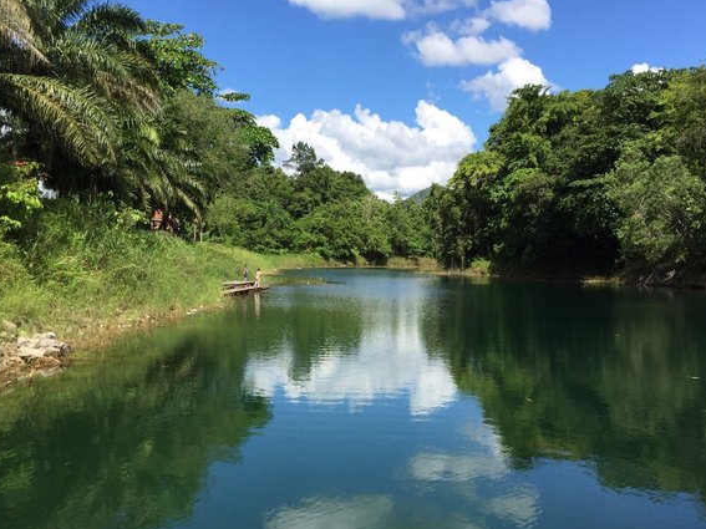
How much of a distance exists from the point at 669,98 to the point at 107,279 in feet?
118

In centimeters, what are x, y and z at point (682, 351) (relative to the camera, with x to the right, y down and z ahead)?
(789, 208, 1524)

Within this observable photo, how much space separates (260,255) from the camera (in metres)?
63.8

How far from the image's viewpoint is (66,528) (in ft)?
19.4

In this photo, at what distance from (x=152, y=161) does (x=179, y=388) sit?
16.8 m

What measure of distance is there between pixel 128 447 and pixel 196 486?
164cm

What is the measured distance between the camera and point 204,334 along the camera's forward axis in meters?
18.0

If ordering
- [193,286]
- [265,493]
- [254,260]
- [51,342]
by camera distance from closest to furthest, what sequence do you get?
[265,493]
[51,342]
[193,286]
[254,260]

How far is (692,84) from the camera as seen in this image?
36.5 meters

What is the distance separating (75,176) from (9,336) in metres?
11.1

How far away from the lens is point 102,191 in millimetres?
23623

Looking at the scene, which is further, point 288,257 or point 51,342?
point 288,257

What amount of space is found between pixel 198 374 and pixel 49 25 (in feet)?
36.3

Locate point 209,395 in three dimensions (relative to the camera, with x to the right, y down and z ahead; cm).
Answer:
(-251, 229, 1104)

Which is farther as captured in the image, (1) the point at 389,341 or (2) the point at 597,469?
(1) the point at 389,341

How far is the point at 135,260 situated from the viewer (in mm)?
19229

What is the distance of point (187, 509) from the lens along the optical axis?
6.36m

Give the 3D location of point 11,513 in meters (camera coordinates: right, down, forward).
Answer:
(-3.34, 2.43, 6.14)

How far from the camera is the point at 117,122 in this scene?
17299 millimetres

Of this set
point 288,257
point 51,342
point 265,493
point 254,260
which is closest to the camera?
point 265,493

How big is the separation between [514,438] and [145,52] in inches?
807

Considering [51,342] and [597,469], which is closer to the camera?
[597,469]

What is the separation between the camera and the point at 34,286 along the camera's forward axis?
13581mm
